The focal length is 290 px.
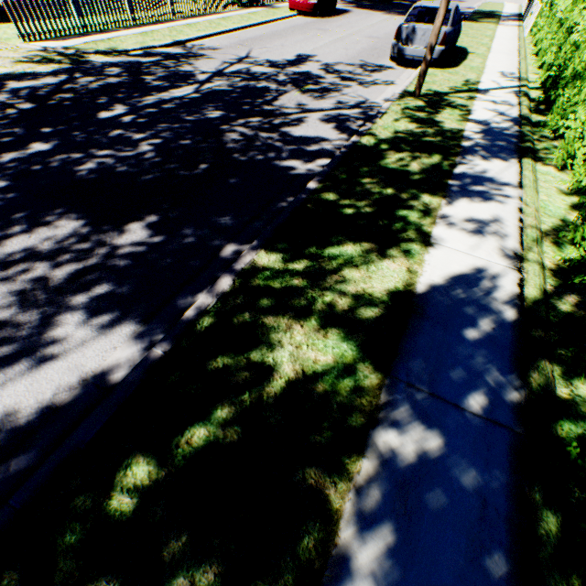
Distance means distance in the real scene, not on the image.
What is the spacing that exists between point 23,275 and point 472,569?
504 centimetres

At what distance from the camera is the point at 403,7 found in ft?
74.7

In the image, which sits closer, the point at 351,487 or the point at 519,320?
the point at 351,487

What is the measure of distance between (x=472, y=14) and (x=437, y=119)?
23.7m

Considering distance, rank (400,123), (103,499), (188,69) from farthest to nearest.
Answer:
1. (188,69)
2. (400,123)
3. (103,499)

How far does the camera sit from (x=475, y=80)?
9672mm

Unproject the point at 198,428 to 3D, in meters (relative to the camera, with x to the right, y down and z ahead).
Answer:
(-0.77, 1.09, 2.37)

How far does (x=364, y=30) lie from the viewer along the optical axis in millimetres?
15359

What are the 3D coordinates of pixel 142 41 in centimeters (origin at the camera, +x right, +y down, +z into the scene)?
(-563, -940, 1096)

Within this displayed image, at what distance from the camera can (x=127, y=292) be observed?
3.38 meters

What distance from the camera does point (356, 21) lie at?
1723cm

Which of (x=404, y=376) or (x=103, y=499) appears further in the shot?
(x=404, y=376)

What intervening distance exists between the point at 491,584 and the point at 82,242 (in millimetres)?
5178

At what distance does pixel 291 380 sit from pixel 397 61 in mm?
13607

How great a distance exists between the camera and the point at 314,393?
2602 mm

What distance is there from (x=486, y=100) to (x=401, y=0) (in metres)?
27.8

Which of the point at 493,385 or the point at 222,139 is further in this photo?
the point at 222,139

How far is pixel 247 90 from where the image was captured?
820 cm

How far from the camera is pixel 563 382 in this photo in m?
2.90

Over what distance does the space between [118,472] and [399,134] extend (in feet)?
24.3

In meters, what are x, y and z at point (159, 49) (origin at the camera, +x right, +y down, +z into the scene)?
(-4.85, -8.84, 10.66)

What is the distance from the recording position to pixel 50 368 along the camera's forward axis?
275 centimetres

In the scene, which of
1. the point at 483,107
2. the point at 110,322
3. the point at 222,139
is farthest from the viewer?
the point at 483,107
